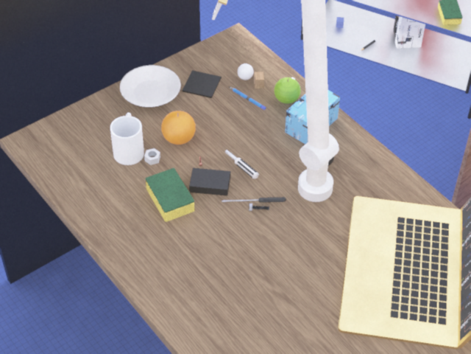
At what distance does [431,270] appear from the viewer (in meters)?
2.045

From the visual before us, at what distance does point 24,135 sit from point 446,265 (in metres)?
1.014

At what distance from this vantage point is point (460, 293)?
6.558ft

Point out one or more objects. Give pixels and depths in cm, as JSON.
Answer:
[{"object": "sponge", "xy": [170, 195], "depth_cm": 214.5}, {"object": "box", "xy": [210, 181], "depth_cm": 218.9}]

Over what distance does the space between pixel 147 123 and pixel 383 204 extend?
595 millimetres

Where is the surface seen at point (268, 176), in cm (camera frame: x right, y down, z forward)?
(7.6, -0.1, 223.2)

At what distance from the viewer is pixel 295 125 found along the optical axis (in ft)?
7.482

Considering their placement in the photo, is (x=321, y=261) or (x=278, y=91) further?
(x=278, y=91)

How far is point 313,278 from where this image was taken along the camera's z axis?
204.4cm

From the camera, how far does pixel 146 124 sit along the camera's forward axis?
234.0cm

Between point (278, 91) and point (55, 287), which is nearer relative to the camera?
point (278, 91)

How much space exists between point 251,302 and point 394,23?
207.7 centimetres

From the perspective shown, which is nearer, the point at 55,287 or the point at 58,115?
the point at 58,115

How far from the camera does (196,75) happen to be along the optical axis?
2447 millimetres

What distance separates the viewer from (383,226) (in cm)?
212.1

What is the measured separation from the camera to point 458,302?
1.991 meters

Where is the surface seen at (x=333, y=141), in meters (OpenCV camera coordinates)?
(0.210, -0.075, 2.098)

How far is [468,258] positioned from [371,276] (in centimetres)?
20.2
